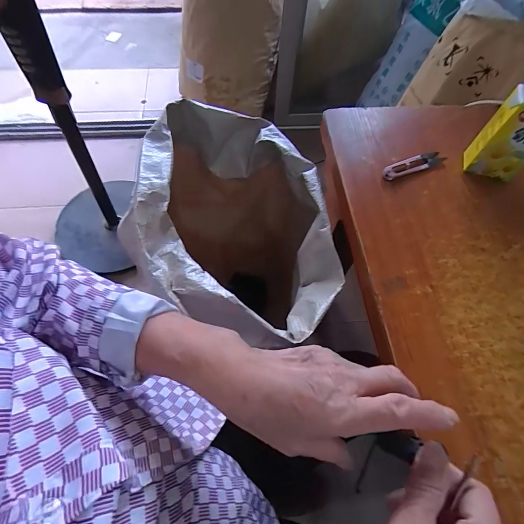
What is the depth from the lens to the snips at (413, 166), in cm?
45.3
